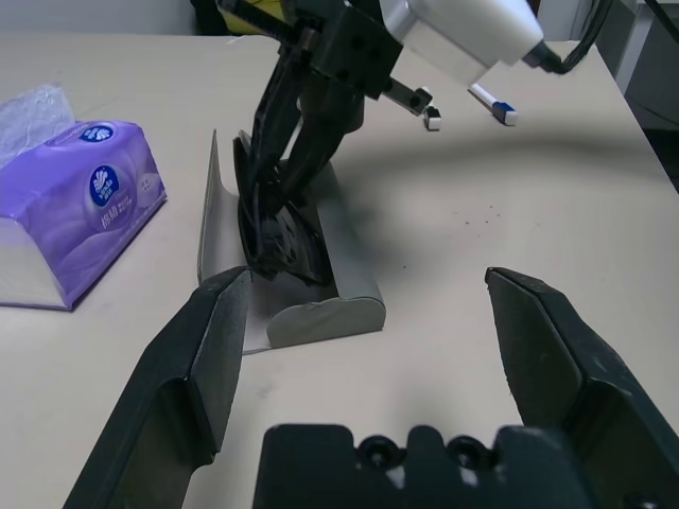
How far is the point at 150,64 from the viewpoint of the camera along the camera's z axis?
0.655 metres

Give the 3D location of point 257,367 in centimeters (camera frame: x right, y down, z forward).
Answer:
(-3.9, 5.3, 19.8)

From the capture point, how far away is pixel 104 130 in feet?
0.889

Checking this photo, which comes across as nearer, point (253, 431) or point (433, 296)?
point (253, 431)

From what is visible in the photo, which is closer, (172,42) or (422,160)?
(422,160)

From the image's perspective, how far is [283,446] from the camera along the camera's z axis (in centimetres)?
6.0

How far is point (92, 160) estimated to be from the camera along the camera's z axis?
24.6 centimetres

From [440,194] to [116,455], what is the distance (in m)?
0.278

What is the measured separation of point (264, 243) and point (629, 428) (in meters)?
0.154

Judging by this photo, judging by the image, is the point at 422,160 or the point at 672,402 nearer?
the point at 672,402

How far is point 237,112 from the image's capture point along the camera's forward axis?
18.27 inches

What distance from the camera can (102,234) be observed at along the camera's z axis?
0.823 ft

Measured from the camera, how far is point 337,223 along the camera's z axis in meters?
0.240

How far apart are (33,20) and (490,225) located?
1470 mm

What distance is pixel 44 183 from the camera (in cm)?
22.0

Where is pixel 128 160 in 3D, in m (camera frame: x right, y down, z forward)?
(-0.138, -0.063, 0.273)

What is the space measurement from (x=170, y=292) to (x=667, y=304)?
10.55 inches

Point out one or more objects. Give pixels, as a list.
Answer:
- grey glasses case [307,280]
